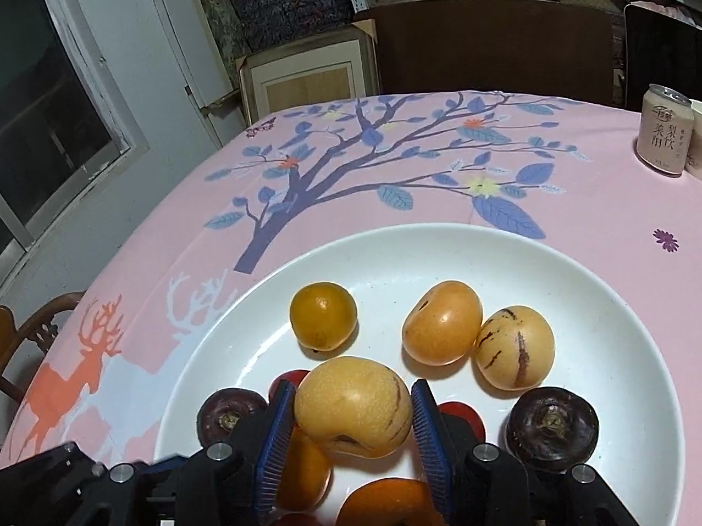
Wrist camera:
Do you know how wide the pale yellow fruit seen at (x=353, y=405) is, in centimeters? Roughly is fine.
Somewhere near 4 cm.
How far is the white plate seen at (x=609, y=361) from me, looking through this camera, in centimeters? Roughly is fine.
I'd estimate 13 cm.
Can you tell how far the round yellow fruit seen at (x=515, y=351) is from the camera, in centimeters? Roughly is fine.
13 cm, roughly.
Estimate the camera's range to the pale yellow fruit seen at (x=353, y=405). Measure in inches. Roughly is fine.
Somewhere near 4 in.
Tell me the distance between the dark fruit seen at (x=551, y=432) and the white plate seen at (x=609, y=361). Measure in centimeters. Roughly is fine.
Around 6 cm, point to point.
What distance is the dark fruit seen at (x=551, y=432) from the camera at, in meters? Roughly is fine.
About 0.11 m.
